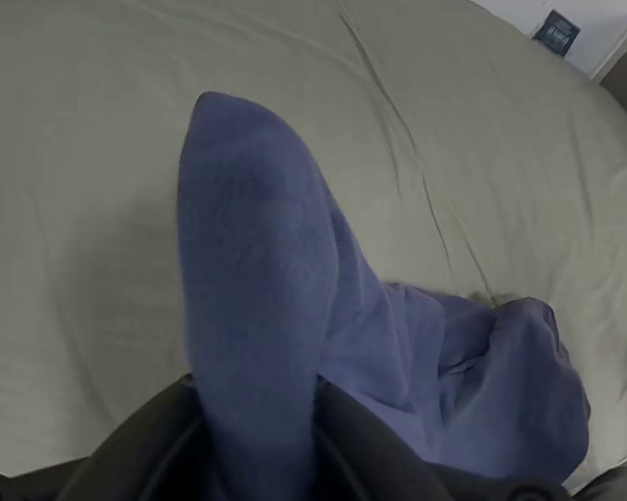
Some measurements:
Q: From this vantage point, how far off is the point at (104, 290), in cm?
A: 23.0
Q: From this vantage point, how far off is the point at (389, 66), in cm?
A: 44.0
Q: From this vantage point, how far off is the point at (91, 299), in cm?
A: 22.4
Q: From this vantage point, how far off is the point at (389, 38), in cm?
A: 47.9
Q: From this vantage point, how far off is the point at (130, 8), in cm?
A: 35.8
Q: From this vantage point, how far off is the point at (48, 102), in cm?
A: 27.0
